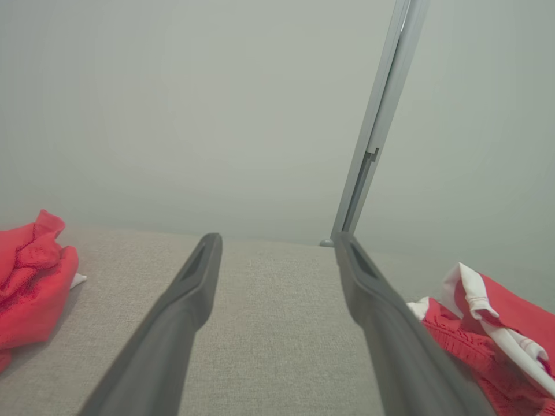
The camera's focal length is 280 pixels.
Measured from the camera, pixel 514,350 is 223 millimeters away.
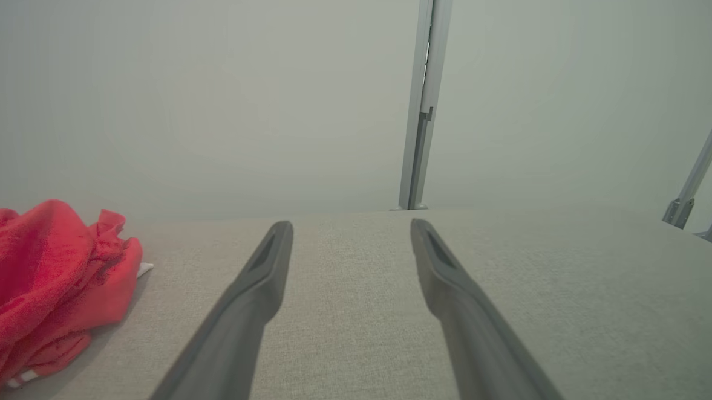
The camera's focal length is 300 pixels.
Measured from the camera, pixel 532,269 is 342 millimeters away.
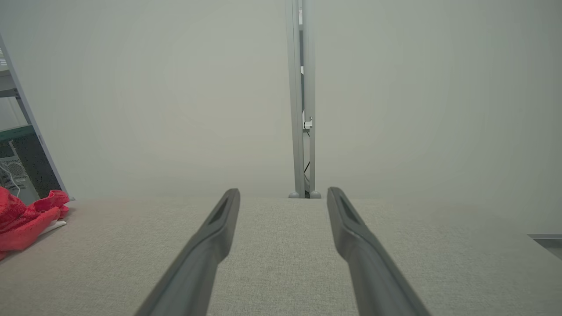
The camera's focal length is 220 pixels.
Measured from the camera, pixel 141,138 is 750 millimeters away.
